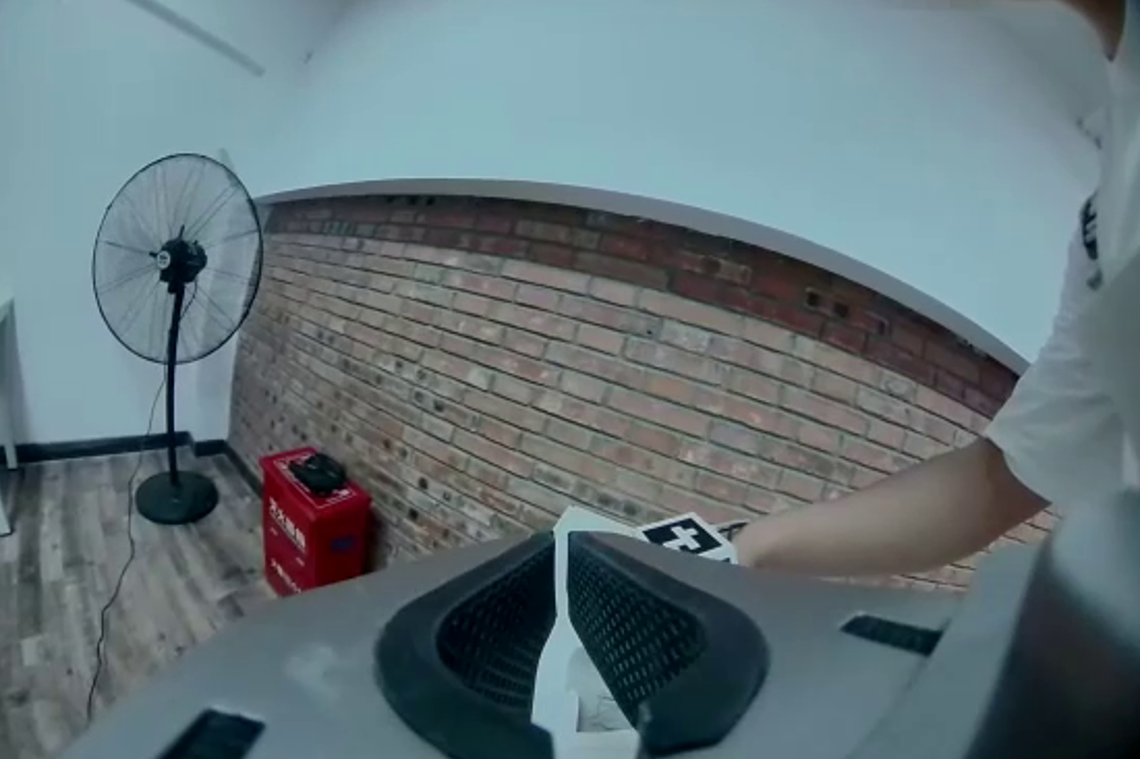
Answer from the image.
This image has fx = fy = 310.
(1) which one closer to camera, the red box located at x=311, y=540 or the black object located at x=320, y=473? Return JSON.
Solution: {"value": "red box"}
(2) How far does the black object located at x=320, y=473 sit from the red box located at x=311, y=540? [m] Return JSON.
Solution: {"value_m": 0.190}
